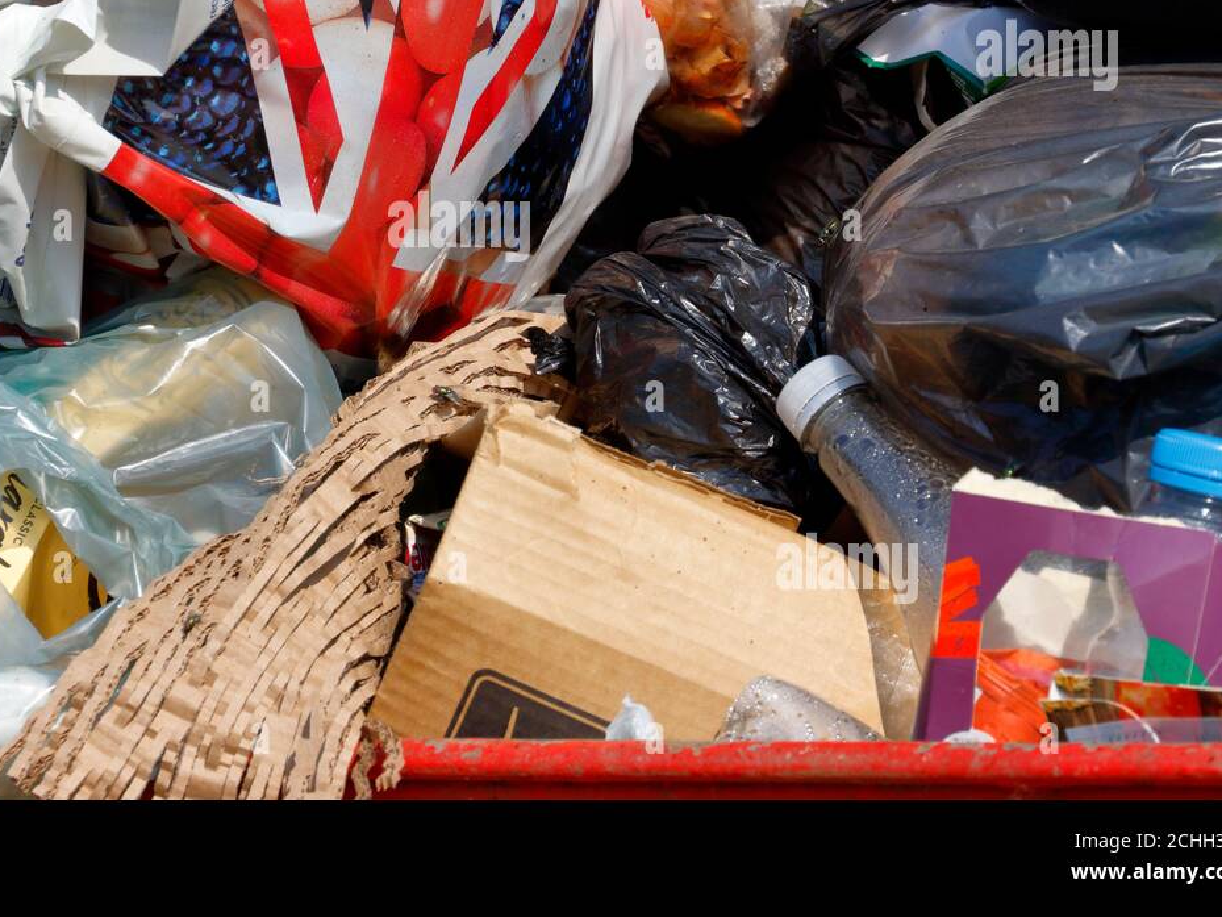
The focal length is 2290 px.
Operator: Need depth of the torn cardboard piece seen at (x=272, y=609) from the camera.
Robot: 64.5 cm
Operator: The black bin bag seen at (x=699, y=358) and the plastic bottle with blue cap seen at (x=1216, y=494): which of them is farther from the lens?
Robot: The black bin bag
Operator: Quick check: how far is the red white and blue plastic bag seen at (x=186, y=12) from the cardboard box seen at (x=614, y=601)?
Robot: 22.4 cm
Operator: Find the real distance, not the image one, between the black bin bag seen at (x=699, y=358) and the plastic bottle with blue cap seen at (x=1216, y=494).
Robot: 17.7 cm
Operator: Given the spot at pixel (x=525, y=24) and the cardboard box seen at (x=614, y=601), return the one closer to the camera.
Robot: The cardboard box seen at (x=614, y=601)
Operator: Tell me the distance between the camera and the red white and blue plastic bag seen at (x=186, y=12).
Robot: 70.9 cm
Operator: Camera distance of the spot at pixel (x=1164, y=195)?
Robot: 66.7 cm
